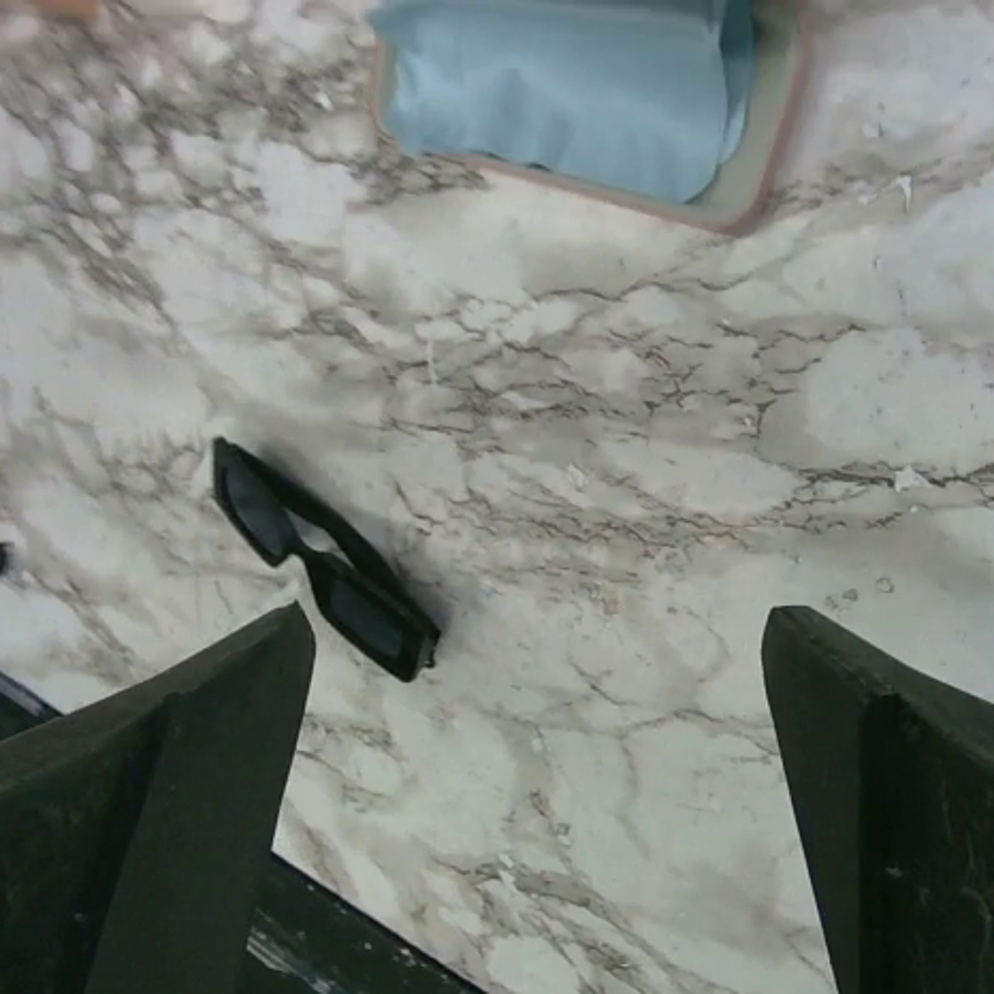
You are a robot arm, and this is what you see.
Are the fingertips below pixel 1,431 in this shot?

Yep

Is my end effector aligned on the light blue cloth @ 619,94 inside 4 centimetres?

Yep

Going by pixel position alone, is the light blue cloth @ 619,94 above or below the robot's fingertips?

Above

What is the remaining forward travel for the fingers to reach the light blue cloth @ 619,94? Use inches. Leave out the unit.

8.5

